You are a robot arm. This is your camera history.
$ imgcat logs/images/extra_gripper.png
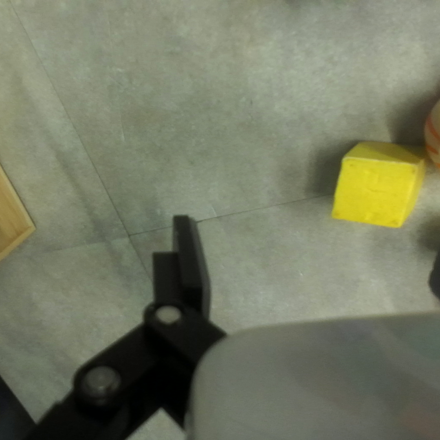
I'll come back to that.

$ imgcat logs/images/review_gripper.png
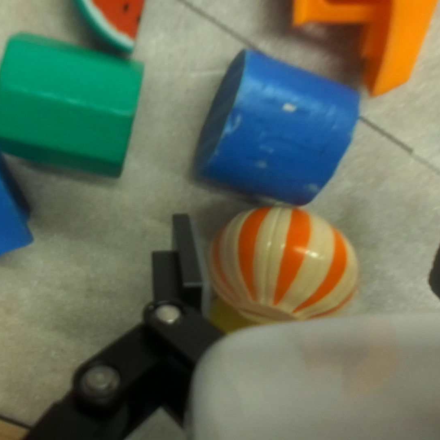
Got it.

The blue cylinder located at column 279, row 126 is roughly 4.6 centimetres across.
